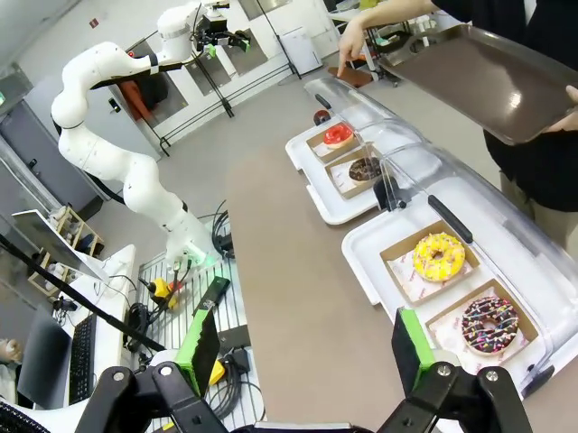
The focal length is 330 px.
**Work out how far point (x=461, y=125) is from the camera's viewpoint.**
Roughly 2104 mm.

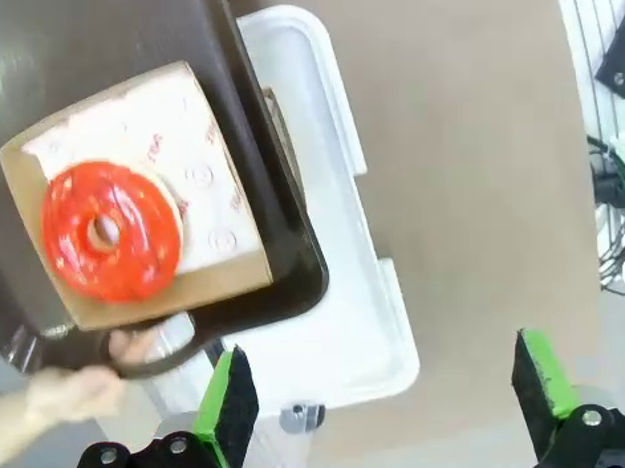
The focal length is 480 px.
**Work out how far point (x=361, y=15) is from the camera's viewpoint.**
Roughly 435 mm.

